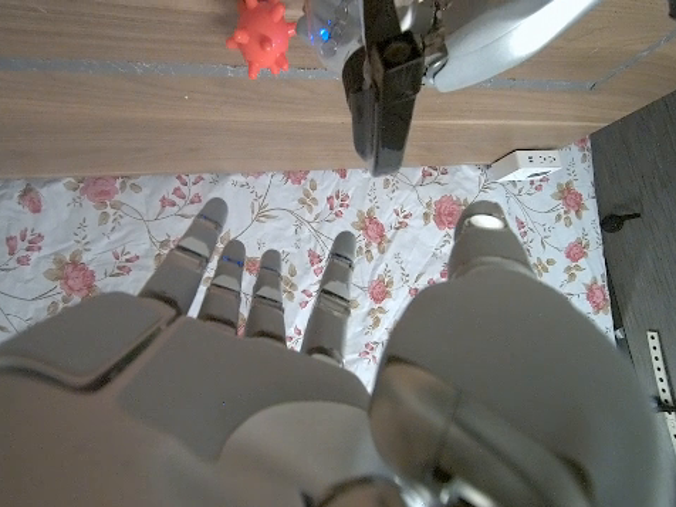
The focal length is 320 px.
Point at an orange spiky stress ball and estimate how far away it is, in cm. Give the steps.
Position in the image: (263, 33)
Opposite edges: (234, 33), (287, 44)
Size in the image = √((287 - 234)² + (44 - 33)²) = 54 px
Physical size ≈ 4.8 cm
Depth = focal length · physical size / size in the image = 320 · 4.8 / 54 = 28.4 cm
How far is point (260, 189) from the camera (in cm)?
65.6
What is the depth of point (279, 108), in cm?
46.2
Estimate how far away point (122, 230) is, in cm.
57.9
